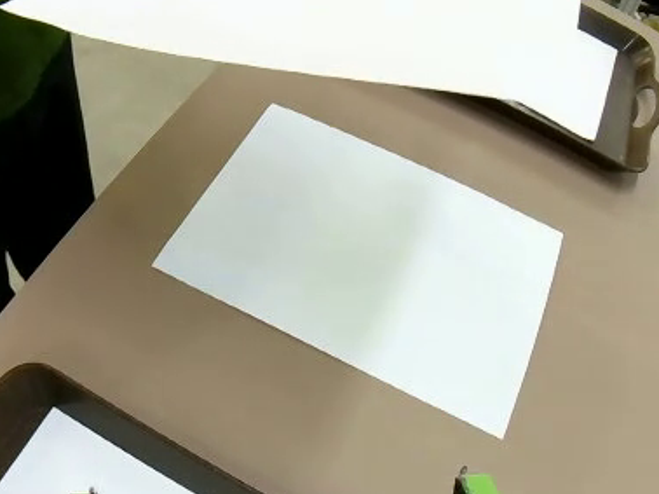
### If you measured from the camera, would the white paper sheet at 356,250 or the tray at 619,147 be closer?
The white paper sheet

### Estimate the actual length of the white paper sheet at 356,250.
0.296 metres

### How far are the tray at 619,147 and the white paper sheet at 356,250 from each other?
0.344 metres

